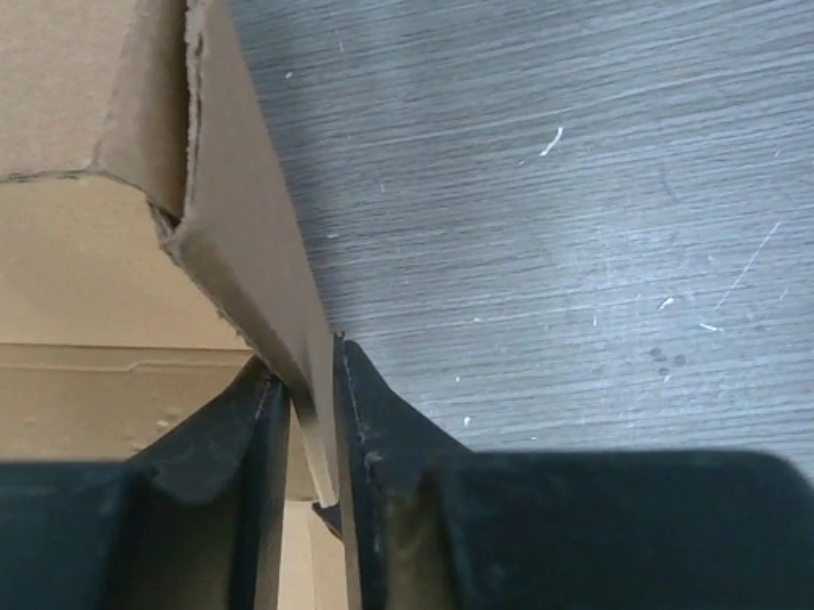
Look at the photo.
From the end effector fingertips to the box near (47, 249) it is 11.1 cm.
